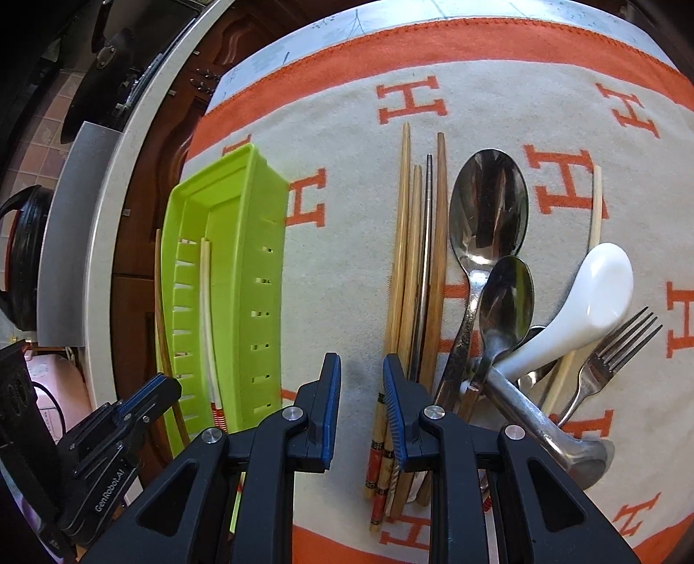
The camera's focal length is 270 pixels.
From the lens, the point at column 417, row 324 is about 13.4 cm away.
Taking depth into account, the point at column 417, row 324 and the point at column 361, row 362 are 4.0 cm apart.
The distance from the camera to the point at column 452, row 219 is 12.1 cm.
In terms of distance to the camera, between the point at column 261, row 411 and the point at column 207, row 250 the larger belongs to the point at column 207, row 250.
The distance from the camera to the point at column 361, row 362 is 14.9 cm.
